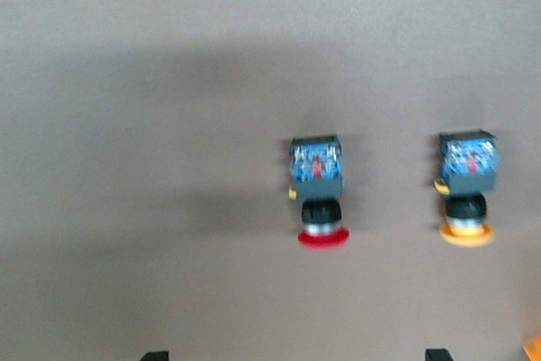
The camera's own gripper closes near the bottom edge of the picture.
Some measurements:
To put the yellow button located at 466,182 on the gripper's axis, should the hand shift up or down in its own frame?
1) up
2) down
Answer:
1
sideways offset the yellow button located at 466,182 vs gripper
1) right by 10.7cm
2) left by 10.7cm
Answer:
1
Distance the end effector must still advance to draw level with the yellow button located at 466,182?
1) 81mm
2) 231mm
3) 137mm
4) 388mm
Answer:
3
